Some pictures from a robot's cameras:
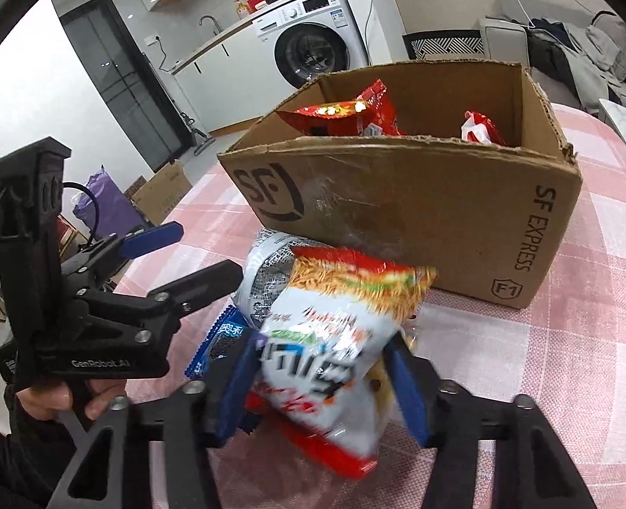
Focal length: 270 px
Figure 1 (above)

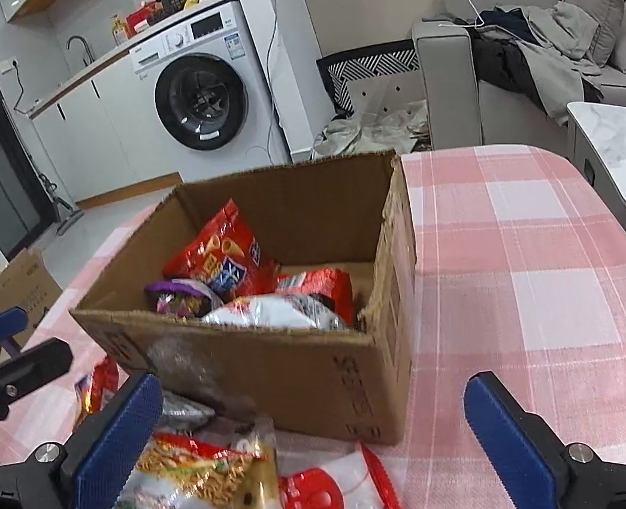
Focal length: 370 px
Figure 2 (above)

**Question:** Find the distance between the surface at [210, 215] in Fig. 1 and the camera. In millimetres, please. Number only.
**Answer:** 341

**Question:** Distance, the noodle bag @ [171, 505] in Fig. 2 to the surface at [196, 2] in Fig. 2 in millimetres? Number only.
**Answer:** 2092

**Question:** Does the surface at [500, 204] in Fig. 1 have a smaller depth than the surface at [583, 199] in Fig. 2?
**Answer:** Yes

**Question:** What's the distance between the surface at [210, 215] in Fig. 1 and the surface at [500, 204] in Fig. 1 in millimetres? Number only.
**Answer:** 329

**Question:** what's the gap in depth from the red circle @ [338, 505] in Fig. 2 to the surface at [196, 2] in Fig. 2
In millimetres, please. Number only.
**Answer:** 1391

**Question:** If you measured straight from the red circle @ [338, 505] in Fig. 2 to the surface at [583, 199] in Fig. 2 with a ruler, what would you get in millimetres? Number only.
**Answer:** 345

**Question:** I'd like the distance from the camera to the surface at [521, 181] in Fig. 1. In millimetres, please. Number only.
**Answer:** 80

